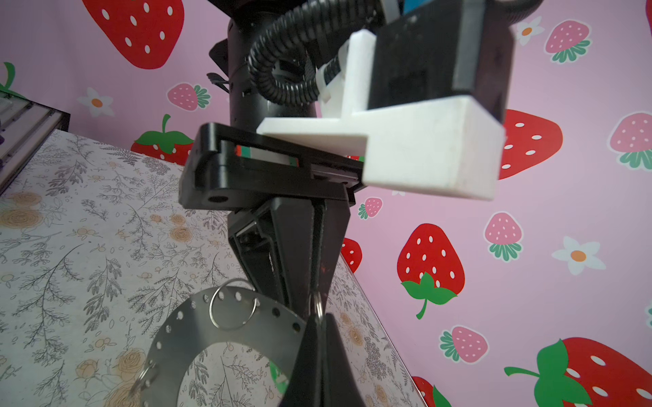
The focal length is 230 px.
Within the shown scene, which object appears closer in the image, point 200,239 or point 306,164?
point 306,164

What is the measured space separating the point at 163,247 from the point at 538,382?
28.28 inches

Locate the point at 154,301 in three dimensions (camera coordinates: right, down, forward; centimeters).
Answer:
(-25.2, 14.6, 34.2)

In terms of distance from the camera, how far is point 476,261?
0.519m

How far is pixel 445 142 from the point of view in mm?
52

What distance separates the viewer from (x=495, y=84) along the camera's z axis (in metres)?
0.056

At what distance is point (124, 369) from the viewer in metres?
0.271

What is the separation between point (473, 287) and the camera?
1.679 feet

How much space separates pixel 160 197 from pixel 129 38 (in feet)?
1.072

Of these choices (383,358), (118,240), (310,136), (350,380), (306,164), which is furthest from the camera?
(383,358)

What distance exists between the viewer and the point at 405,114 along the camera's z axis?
2.30 inches

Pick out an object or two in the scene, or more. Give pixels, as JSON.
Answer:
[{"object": "keys", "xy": [278, 377]}]

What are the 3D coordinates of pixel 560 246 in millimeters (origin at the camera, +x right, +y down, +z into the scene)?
(449, 85, 428)

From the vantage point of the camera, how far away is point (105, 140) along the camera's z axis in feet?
1.886

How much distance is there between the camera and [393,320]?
623 mm

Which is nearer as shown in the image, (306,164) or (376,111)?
(376,111)

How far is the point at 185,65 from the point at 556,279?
0.892 metres

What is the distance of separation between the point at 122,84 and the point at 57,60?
0.338ft
